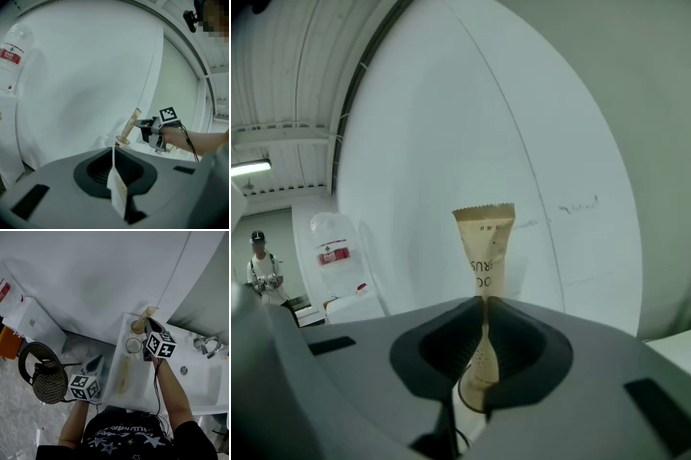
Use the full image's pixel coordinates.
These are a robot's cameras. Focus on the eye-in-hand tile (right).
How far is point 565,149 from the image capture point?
4.54 inches

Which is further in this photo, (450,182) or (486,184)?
(450,182)

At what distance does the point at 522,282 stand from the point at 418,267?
0.866 feet

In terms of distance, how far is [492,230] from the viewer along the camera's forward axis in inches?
4.15

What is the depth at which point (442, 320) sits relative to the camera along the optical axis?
0.254 feet

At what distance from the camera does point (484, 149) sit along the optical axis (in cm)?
18.2

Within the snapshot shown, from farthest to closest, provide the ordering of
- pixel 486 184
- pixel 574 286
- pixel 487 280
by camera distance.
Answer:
pixel 486 184 → pixel 574 286 → pixel 487 280

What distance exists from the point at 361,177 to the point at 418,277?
0.639 metres

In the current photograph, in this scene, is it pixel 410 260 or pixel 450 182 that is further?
pixel 410 260

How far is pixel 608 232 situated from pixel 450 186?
0.227 meters

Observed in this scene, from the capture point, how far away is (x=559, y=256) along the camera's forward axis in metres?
0.139

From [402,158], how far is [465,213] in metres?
0.321

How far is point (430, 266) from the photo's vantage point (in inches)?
12.74

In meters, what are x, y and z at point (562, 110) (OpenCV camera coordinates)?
(0.104, -0.132, 0.106)

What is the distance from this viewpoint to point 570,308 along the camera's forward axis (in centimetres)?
13.6

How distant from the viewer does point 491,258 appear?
0.106 metres

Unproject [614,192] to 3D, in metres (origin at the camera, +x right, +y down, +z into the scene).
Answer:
(0.144, -0.036, 0.090)
